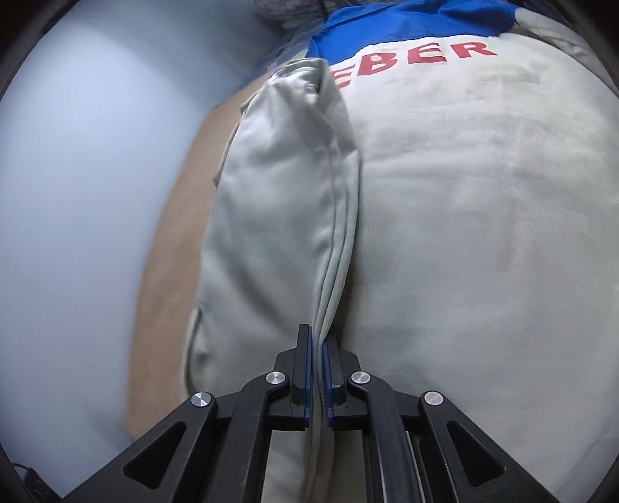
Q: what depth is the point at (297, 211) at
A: 0.126 m
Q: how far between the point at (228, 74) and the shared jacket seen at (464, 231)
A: 0.694 m
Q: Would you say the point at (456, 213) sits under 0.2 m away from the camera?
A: Yes
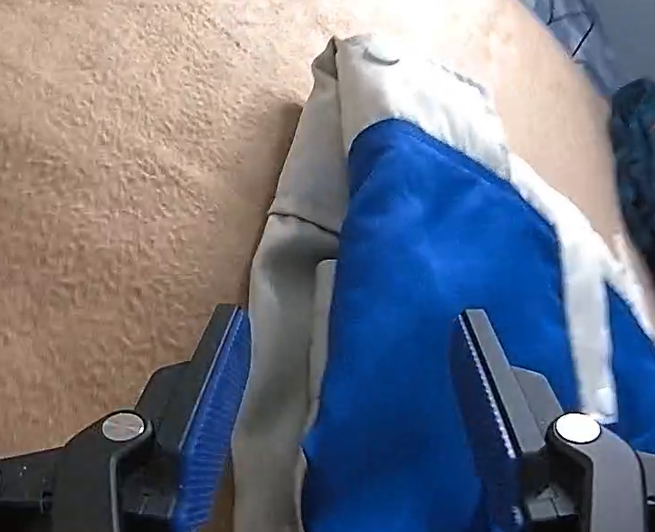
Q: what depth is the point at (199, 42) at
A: 0.208 m
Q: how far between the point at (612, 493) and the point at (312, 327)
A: 0.129 m
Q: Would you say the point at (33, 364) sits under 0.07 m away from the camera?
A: No
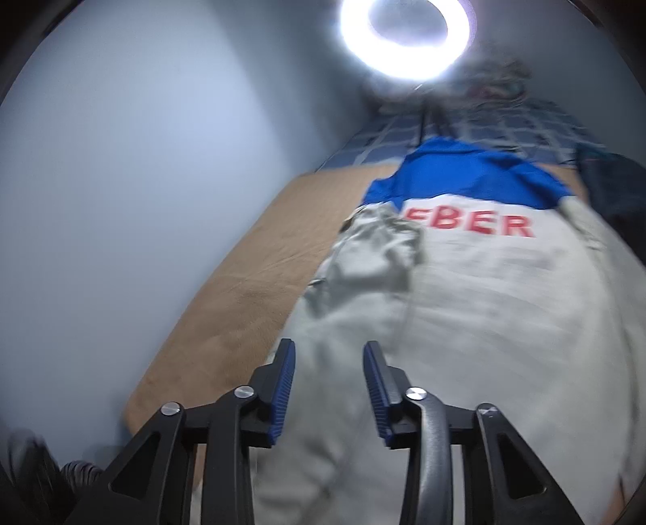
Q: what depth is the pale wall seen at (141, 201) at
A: 0.335 m
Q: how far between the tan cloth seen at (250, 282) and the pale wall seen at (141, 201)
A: 0.255 m
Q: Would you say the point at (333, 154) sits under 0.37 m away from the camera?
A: No
